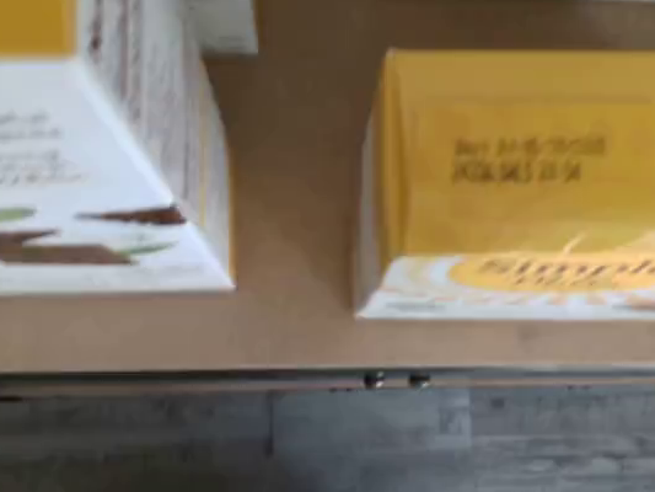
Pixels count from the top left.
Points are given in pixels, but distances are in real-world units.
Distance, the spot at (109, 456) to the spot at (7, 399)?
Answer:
roughly 15.7 cm
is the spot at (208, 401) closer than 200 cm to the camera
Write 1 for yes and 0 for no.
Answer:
1
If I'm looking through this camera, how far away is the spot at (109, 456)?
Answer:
roughly 97.9 cm
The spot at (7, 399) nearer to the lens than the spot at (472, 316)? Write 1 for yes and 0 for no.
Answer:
0
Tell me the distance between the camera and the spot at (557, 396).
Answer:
roughly 99.9 cm
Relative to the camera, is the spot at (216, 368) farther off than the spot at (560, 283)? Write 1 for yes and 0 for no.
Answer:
1
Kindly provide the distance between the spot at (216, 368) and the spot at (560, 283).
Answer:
roughly 14.2 cm
